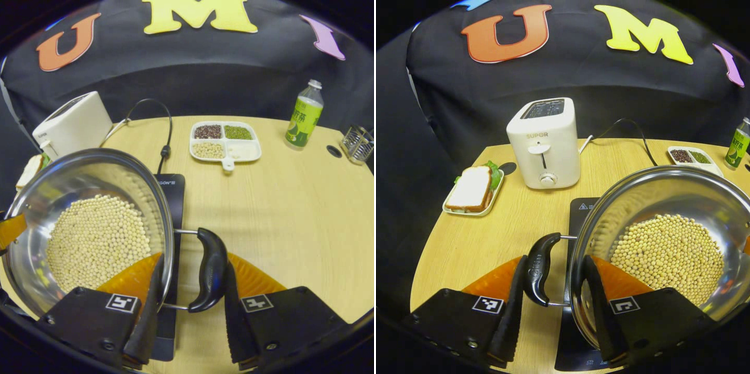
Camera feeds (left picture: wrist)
What's the 3D distance the wooden table at column 297, row 217 to the surface at column 91, row 115 (centimetres)? Answer in a sentence.
Answer:
The segment joining the wooden table at column 297, row 217 and the surface at column 91, row 115 has a length of 55.1 cm.
I'd like the distance from the camera to the cooktop at column 171, row 192. (Unit: centimetres) Answer in a sentence.
Answer:
The depth of the cooktop at column 171, row 192 is 23.8 cm.
the surface at column 91, row 115 further from lens than the wooden table at column 297, row 217
Answer:
Yes
Does the surface at column 152, row 249 appear closer to the camera than the green bottle at column 304, row 116 in this picture?
Answer:
Yes
The surface at column 152, row 249 from the cooktop at column 171, row 192, distance (centimetres)? Answer in a sentence.
Answer:
The surface at column 152, row 249 and the cooktop at column 171, row 192 are 9.7 cm apart.
how far is the green bottle at column 304, row 116 from the surface at column 150, row 239 in real life
(Unit: centimetres) Answer in a sentence.
Answer:
A string stretched from the surface at column 150, row 239 to the green bottle at column 304, row 116 would measure 40.6 cm.
nearer the camera? the surface at column 261, row 208 or the surface at column 150, row 239
Answer in a sentence.
Answer:
Looking at the surface at column 261, row 208 and the surface at column 150, row 239, what sits nearer the lens is the surface at column 150, row 239.
What is the distance between the camera and the surface at column 176, row 205 (centimetres)? Answer in a sentence.
Answer:
From the viewpoint of this photo, the surface at column 176, row 205 is 22.5 cm away.
